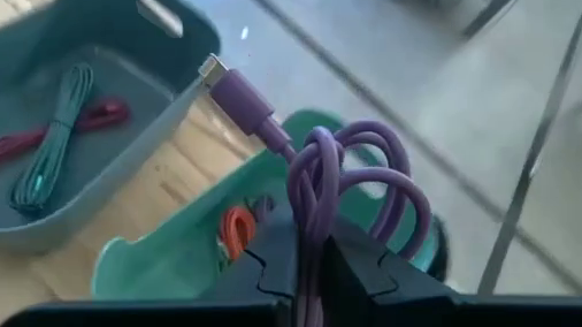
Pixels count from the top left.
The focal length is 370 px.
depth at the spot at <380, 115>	192 cm
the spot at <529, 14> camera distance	325 cm
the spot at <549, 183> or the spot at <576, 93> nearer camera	the spot at <549, 183>
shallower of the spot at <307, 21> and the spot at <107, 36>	the spot at <107, 36>
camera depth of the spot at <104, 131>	39 cm
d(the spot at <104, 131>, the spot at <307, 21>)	182 cm
